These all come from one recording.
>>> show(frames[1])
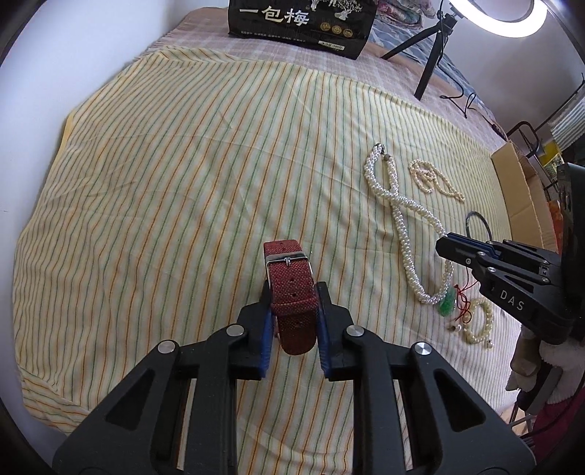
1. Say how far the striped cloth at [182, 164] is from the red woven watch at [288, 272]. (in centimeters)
about 13.1 centimeters
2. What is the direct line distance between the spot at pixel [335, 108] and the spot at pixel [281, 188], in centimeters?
about 13.1 centimeters
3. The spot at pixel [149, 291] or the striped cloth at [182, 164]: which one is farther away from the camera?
the striped cloth at [182, 164]
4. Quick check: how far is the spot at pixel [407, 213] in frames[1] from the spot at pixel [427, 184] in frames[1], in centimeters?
about 6.0 centimeters
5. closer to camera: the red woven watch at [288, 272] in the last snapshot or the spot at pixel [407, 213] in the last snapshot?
the red woven watch at [288, 272] in the last snapshot
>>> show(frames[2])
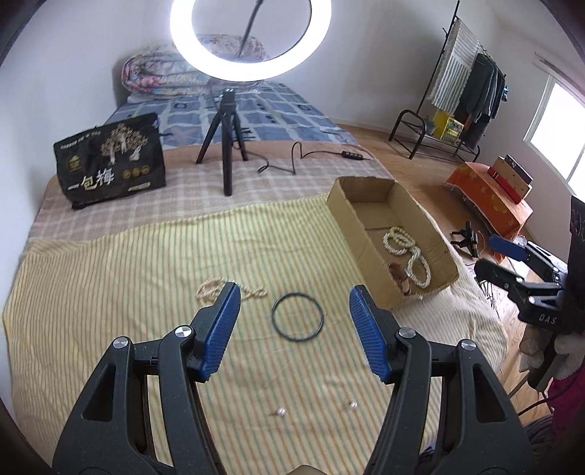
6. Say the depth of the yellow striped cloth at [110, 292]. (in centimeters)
about 22.9 centimeters
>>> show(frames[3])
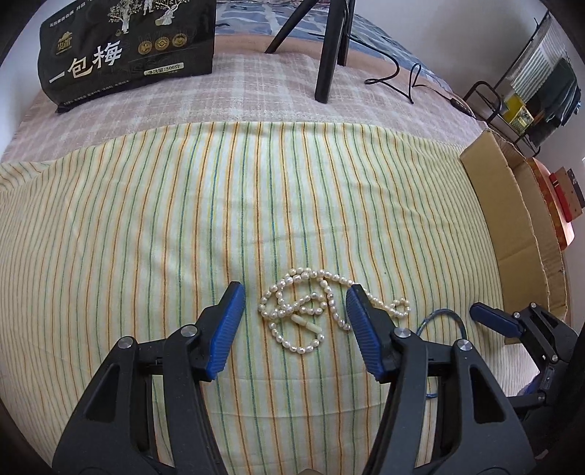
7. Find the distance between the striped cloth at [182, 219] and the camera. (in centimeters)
about 12.4 centimeters
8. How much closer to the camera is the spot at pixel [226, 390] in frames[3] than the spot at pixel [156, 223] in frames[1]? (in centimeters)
5.1 centimeters
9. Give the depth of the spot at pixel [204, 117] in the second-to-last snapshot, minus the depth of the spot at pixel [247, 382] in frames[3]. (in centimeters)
59.2 centimeters
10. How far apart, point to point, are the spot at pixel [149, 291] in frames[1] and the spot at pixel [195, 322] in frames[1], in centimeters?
about 3.9 centimeters
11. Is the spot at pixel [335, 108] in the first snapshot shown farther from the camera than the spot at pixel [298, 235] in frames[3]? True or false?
true
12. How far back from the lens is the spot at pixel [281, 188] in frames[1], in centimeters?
about 17.5 centimeters
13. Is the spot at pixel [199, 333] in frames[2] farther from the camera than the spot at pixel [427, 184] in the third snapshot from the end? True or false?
false
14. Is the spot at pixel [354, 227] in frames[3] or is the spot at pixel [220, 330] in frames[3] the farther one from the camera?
the spot at pixel [354, 227] in frames[3]
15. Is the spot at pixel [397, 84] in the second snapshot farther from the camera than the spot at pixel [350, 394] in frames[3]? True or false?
true
